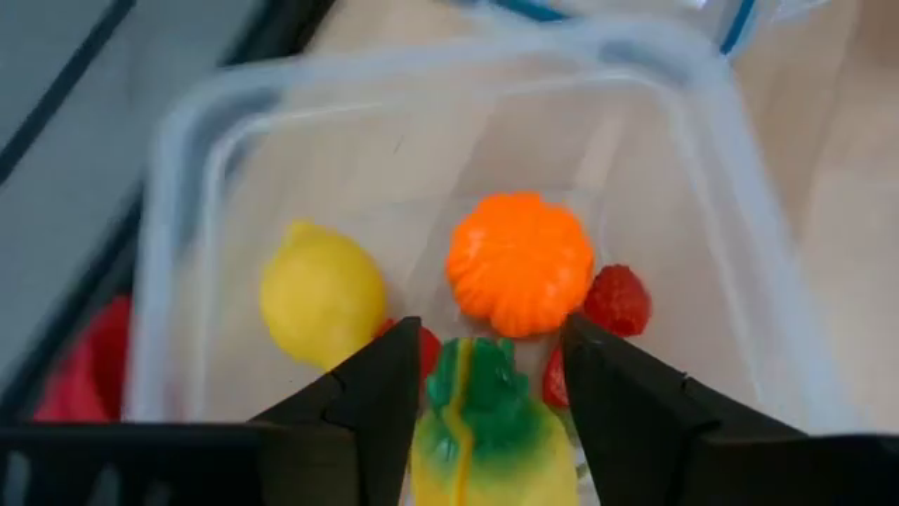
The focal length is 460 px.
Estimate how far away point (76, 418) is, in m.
0.152
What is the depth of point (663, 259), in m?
0.183
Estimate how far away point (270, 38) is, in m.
0.209
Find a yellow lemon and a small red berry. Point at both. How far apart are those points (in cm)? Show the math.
Yellow lemon: pixel (323, 294), depth ≈ 14.3 cm
Small red berry: pixel (615, 302), depth ≈ 15.9 cm
Offset across the image ≈ 9.8 cm
Depth offset = 15.9 - 14.3 = 1.6 cm
Total distance = √(offset across the image² + depth offset²) = √(9.8² + 1.6²) = 9.9 cm
